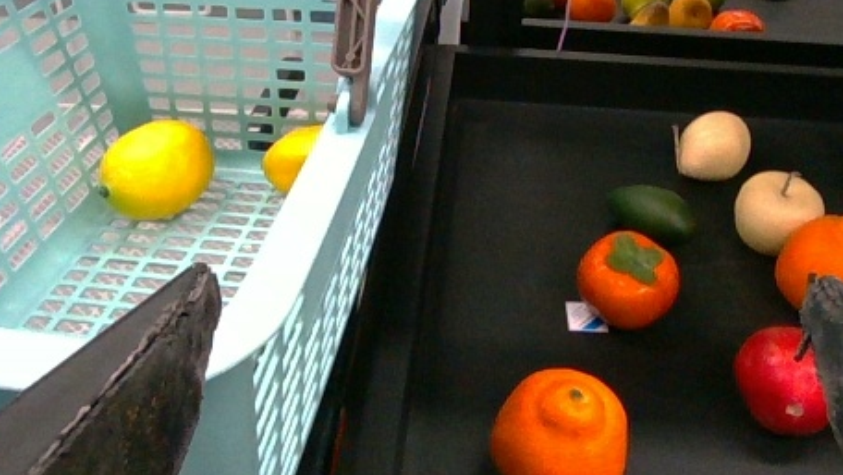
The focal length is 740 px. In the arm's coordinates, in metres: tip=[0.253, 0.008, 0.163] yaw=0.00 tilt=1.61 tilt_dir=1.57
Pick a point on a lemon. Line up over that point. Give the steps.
Lemon: pixel (154, 169)
Spot straight below the gripper: below the image
Offset right in the image: about -0.195 m
Offset up in the image: about 0.347 m
Image right, in the arm's axes = (cos(yaw), sin(yaw)) = (cos(0.00), sin(0.00)) = (1.000, 0.000)
Image up, in the arm's axes = (-sin(yaw), cos(yaw)) = (0.000, 1.000)
Move = offset right * image right + offset up * image up = -0.195 * (1.000, 0.000) + 0.347 * (0.000, 1.000) = (-0.195, 0.347) m
Target = tip + move = (0.253, 0.008) + (-0.195, 0.347) = (0.058, 0.355) m
Distance to move = sqrt((-0.195)^2 + 0.347^2) = 0.398 m
Lined up to begin with (within 0.02 m)? 0.398 >= 0.02, so no
